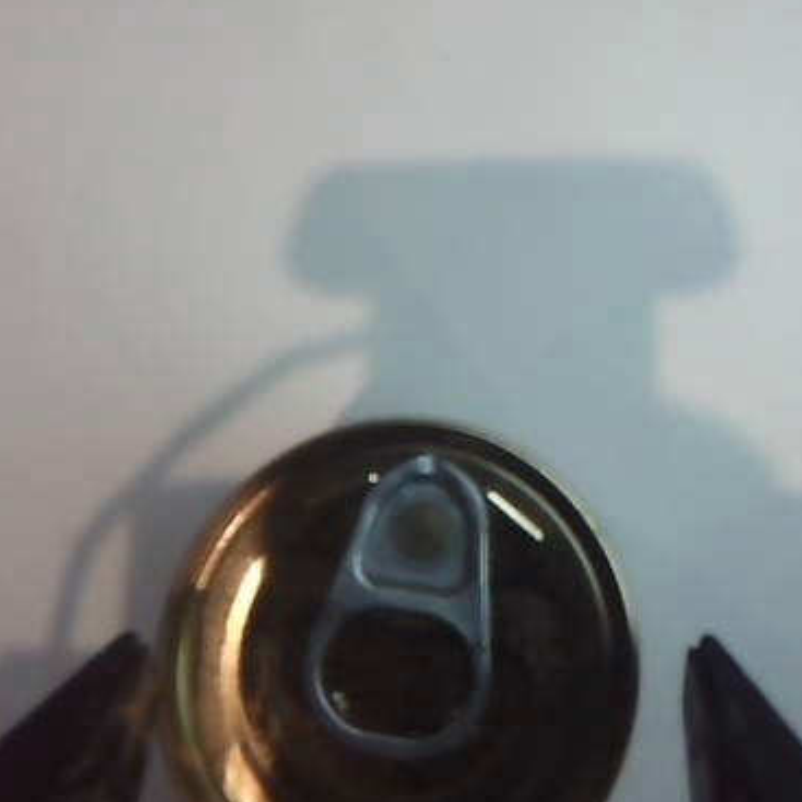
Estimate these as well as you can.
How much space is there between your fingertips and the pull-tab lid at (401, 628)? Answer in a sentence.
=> From the fingertips, the distance to the pull-tab lid at (401, 628) comes to 1.7 centimetres.
